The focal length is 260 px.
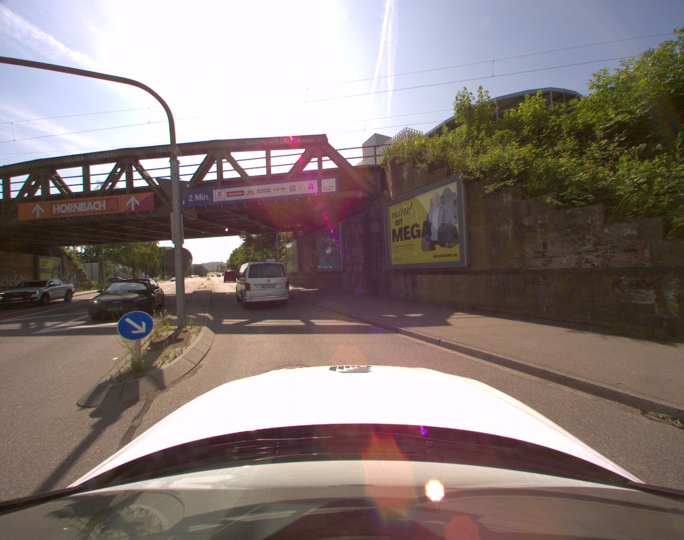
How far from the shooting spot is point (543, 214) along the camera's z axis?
6.10 metres

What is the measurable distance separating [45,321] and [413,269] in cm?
1379

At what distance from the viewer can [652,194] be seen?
5.50 m

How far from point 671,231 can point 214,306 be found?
13.8 m

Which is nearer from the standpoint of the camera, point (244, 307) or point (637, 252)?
point (637, 252)

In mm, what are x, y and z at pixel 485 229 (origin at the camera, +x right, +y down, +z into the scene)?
(4021, -1118, 7399)

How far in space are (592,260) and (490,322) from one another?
235cm

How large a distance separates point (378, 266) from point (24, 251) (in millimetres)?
36215

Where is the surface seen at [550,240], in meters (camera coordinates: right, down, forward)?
(4.78, -0.64, 6.01)

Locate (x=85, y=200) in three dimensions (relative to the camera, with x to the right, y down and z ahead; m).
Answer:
(-15.27, -3.91, 14.97)

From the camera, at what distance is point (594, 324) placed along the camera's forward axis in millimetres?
5269

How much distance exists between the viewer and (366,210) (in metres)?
13.0

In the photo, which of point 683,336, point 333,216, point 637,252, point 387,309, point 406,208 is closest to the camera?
point 683,336

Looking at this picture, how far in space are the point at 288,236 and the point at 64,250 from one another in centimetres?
2674

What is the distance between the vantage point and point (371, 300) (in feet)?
35.3

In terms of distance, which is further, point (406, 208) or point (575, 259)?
point (406, 208)

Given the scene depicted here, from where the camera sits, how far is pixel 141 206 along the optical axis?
47.5ft

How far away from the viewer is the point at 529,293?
6.36 metres

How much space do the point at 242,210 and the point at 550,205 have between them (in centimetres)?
1389

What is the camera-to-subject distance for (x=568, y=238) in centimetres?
571

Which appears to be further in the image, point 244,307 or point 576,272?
point 244,307

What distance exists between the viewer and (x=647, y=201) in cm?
487

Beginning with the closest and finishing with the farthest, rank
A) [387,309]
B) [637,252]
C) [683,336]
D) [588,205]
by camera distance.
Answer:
[683,336] < [637,252] < [588,205] < [387,309]
